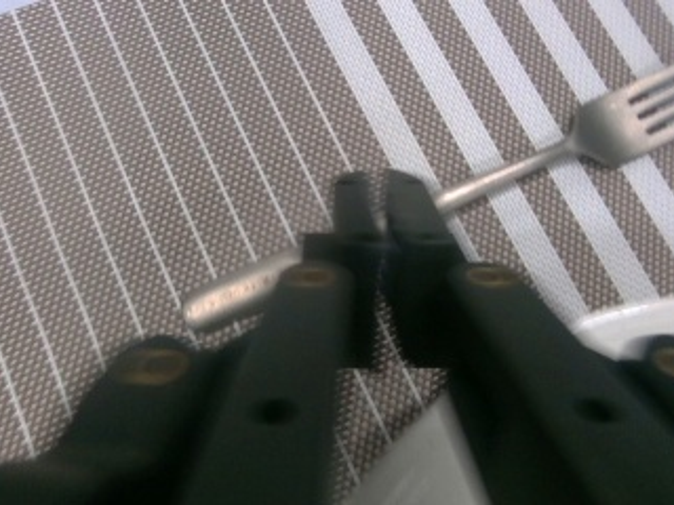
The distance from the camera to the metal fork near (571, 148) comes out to 14.1 cm.
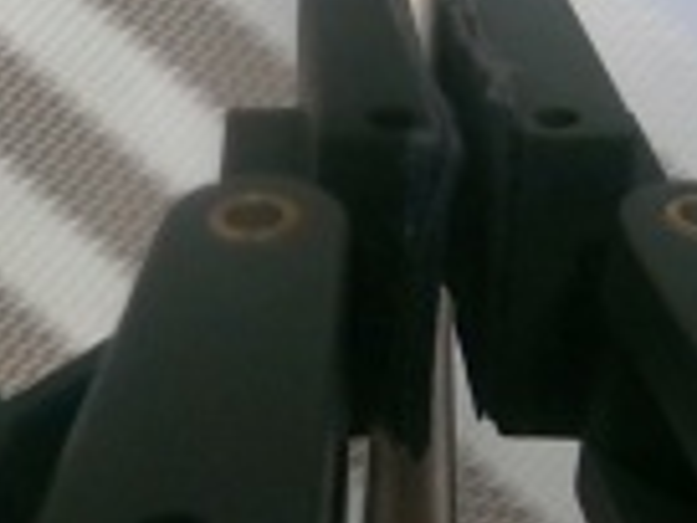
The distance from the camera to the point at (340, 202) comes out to 8.6 cm.
